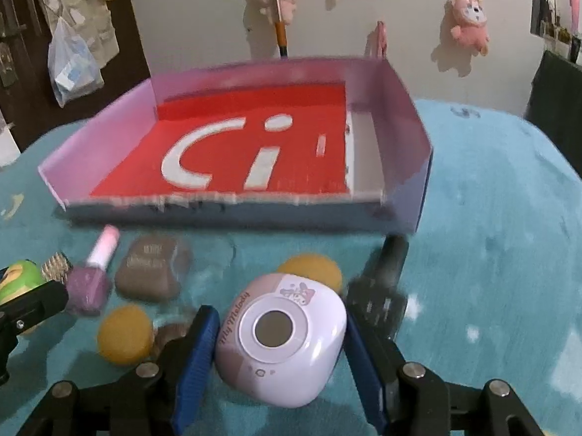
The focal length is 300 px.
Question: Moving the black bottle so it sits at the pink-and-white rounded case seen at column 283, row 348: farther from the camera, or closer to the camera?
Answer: closer

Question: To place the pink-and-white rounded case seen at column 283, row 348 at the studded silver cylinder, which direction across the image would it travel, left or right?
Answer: left

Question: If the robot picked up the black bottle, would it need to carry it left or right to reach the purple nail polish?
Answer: left

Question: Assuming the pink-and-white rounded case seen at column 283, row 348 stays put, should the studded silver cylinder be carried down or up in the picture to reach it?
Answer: down

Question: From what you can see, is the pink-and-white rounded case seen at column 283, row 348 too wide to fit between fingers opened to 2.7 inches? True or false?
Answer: false

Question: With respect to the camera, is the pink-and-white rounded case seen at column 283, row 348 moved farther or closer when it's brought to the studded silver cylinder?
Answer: farther

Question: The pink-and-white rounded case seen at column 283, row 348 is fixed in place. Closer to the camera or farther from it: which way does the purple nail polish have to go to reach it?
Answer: closer

